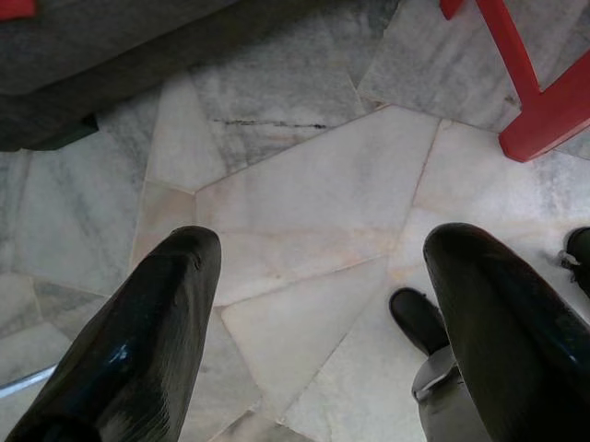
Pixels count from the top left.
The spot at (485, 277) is 23.7 in above the floor.
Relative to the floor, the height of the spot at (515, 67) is 3.9 in.
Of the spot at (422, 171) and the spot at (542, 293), the spot at (422, 171) is lower.
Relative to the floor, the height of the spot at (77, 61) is 10.4 in.
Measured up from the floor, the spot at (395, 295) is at 0.0 in.
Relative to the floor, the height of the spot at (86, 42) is 11.2 in.
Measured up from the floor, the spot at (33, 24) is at 13.4 in.
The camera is 26.8 in above the floor.
